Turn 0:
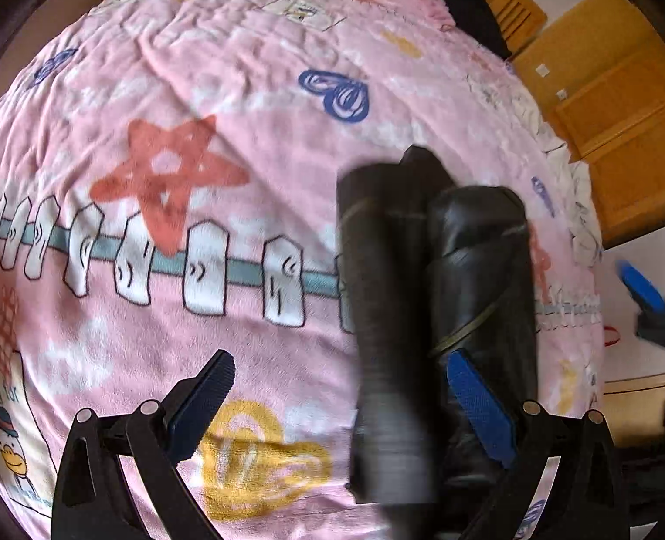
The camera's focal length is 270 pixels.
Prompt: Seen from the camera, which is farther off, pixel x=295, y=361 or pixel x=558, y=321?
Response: Pixel x=558, y=321

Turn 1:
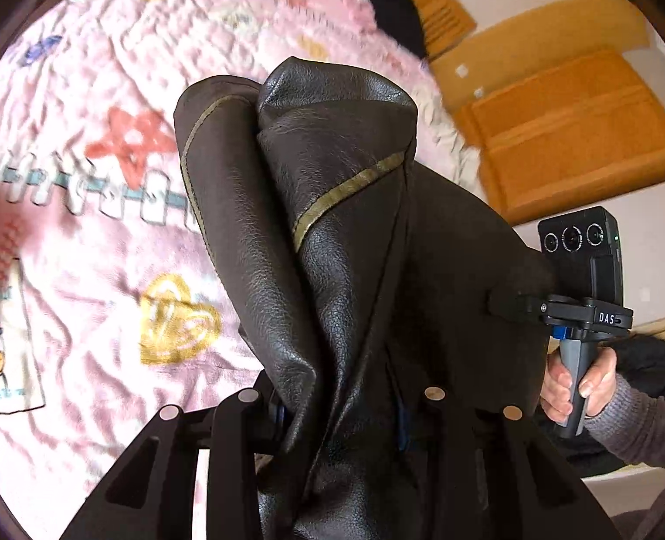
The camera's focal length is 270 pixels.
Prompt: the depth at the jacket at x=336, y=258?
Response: 8.4 centimetres

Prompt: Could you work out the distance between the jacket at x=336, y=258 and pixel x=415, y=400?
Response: 5.3 centimetres

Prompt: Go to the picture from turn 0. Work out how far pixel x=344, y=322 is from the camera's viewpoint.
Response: 23.6 centimetres

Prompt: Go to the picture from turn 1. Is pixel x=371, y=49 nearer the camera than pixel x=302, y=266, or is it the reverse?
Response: Pixel x=302, y=266

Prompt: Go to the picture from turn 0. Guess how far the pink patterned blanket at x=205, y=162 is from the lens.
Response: 22.6 centimetres

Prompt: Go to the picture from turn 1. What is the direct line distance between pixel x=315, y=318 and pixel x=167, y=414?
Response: 5.8 centimetres

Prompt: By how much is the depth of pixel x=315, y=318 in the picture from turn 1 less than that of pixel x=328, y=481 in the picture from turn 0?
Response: 10.6 centimetres

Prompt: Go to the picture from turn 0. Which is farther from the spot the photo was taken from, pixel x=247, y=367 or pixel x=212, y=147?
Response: Pixel x=212, y=147

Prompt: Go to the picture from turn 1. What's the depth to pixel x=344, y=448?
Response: 7.3 centimetres

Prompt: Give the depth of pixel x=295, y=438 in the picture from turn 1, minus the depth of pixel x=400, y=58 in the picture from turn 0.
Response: -36.7 centimetres

